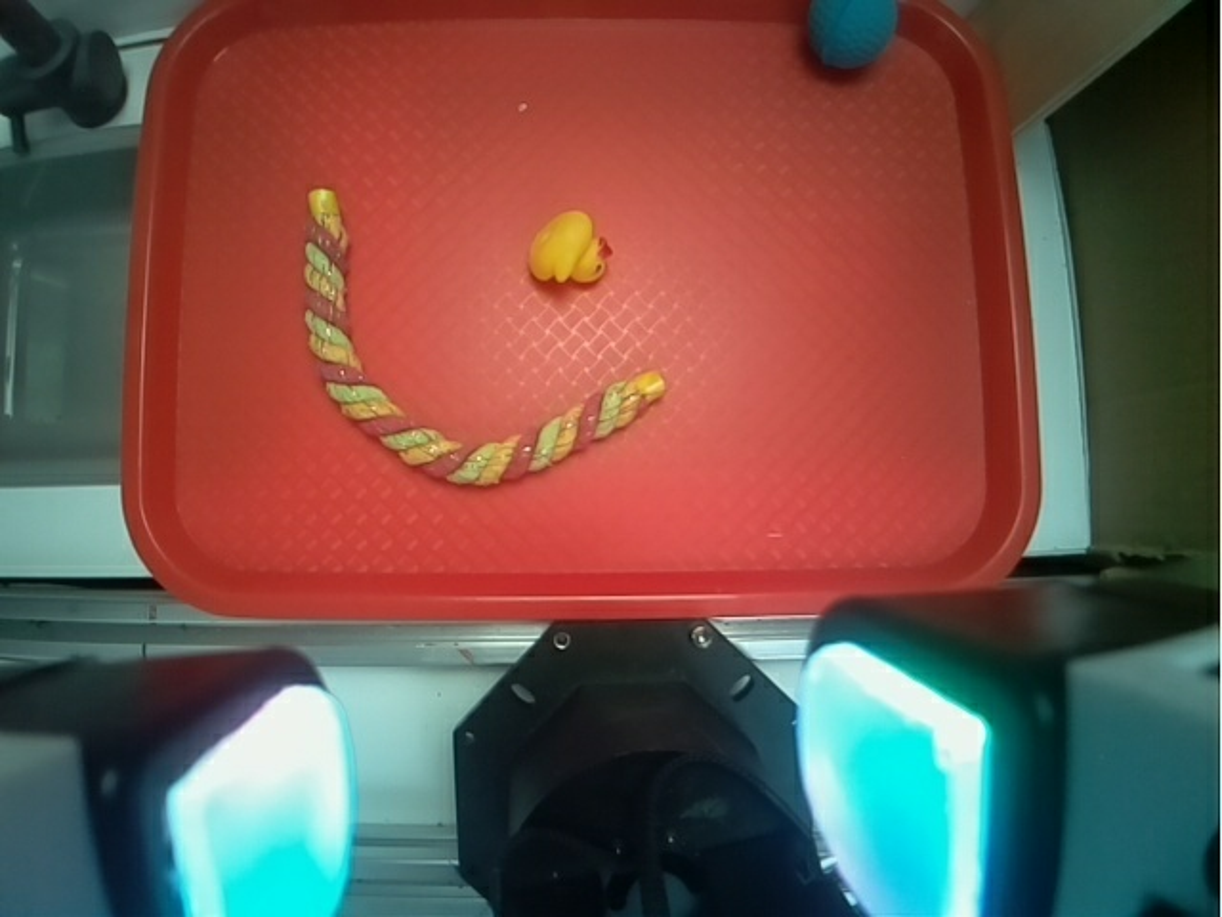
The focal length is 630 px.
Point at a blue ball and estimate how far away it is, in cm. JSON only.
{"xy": [850, 29], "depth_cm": 27.0}
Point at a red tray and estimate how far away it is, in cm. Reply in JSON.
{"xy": [172, 514], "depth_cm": 28.3}
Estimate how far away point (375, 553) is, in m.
0.285
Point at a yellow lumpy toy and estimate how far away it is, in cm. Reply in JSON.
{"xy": [568, 251], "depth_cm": 27.4}
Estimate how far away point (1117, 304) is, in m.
0.279
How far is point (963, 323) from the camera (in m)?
0.297
